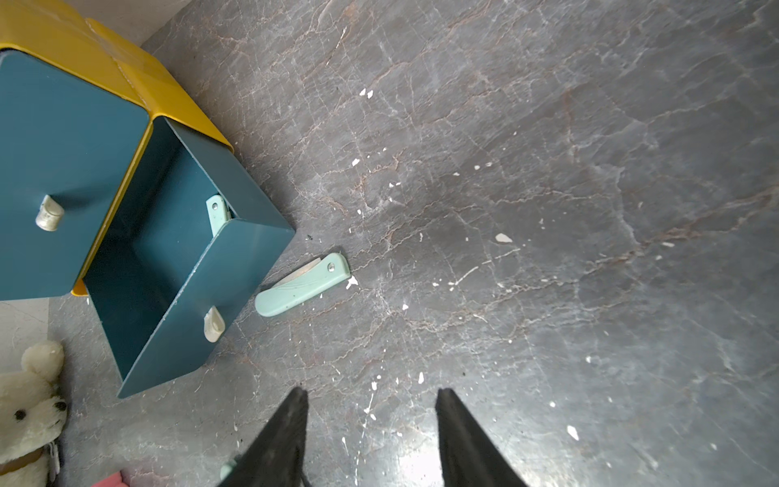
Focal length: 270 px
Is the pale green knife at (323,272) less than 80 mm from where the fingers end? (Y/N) N
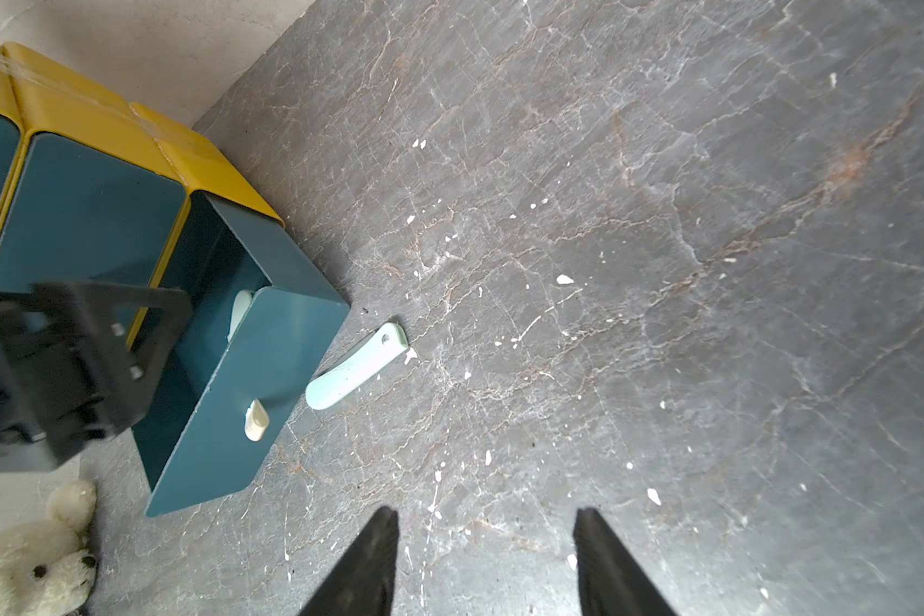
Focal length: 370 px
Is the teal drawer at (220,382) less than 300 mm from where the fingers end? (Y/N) Y
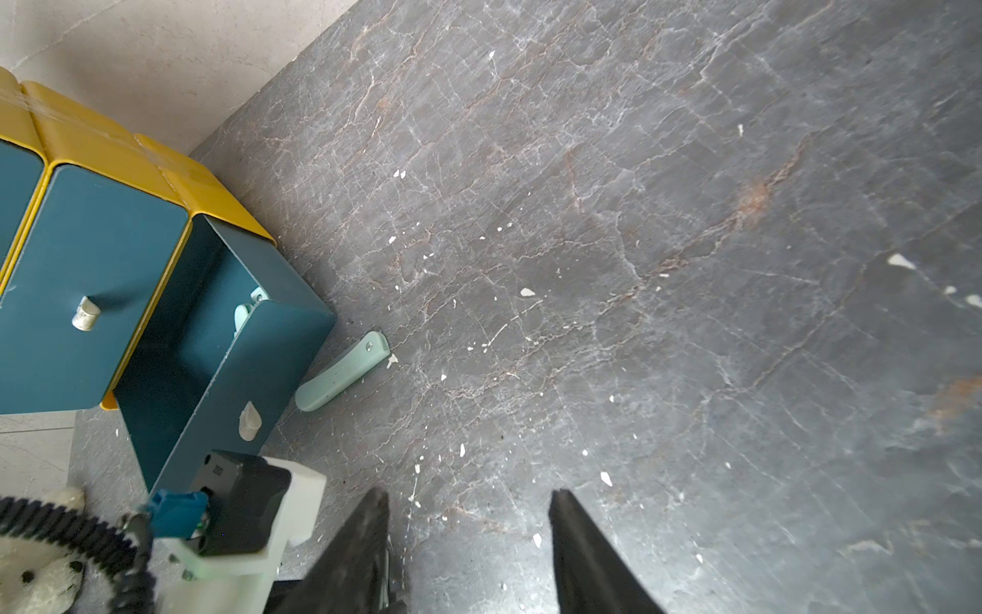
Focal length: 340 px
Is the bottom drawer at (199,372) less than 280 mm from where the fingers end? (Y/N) N
